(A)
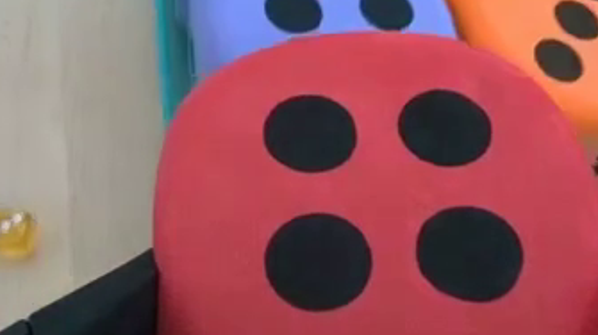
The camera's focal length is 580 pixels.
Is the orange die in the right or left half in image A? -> Right.
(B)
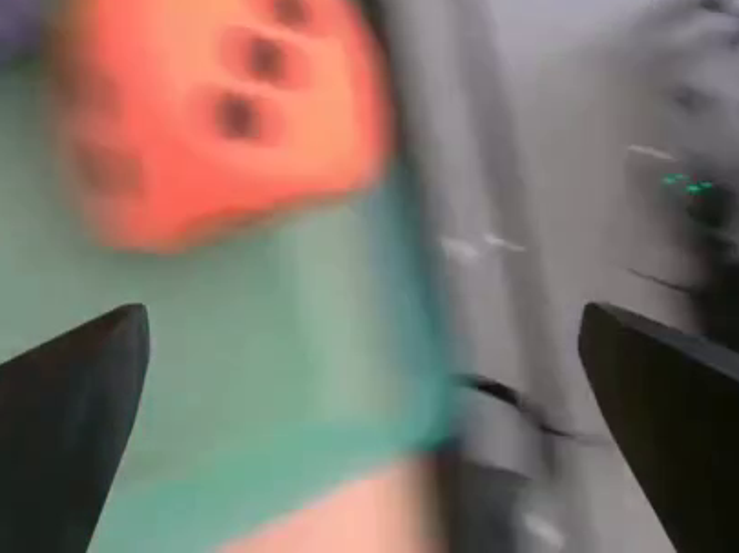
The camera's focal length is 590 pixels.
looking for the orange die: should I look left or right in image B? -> Left.
